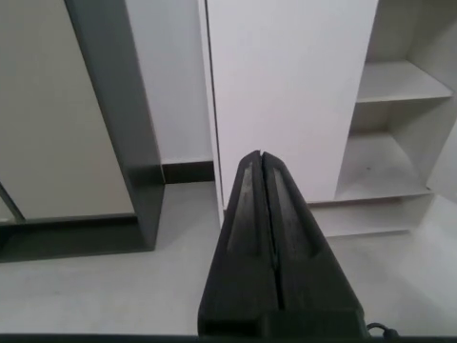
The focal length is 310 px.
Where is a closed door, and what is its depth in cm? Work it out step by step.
Position in the image: (289, 86)
Edge pixels: (208, 110), (352, 110)
Span in pixels = 352 − 208 = 144 px
Real span ≈ 26.6 cm
Depth = focal length × real span / span in pixels = 310 × 26.6 / 144 = 57.3 cm
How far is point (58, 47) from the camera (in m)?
0.472
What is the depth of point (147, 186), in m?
0.784
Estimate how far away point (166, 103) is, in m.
0.841
